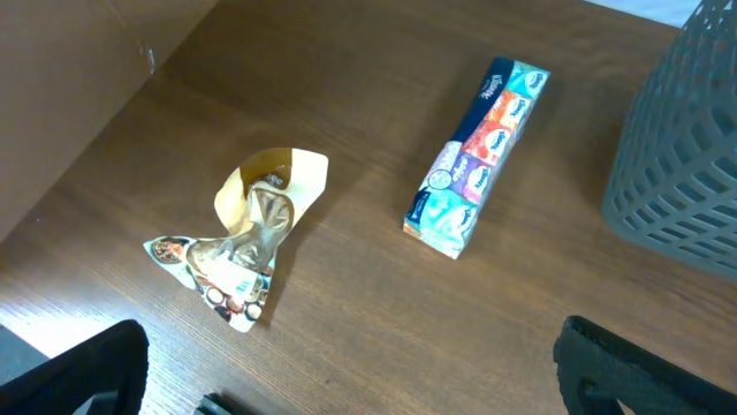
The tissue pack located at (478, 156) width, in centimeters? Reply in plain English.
In reality, the tissue pack located at (478, 156) is 6.5 centimeters wide.
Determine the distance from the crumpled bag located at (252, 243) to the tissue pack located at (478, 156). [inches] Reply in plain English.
Measured point to point, the crumpled bag located at (252, 243) and the tissue pack located at (478, 156) are 10.8 inches apart.
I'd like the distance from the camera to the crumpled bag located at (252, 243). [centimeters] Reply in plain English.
Seen from the camera, the crumpled bag located at (252, 243) lies at a depth of 42.3 centimeters.
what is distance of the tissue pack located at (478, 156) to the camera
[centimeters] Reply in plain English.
Measured from the camera, the tissue pack located at (478, 156) is 42.8 centimeters away.
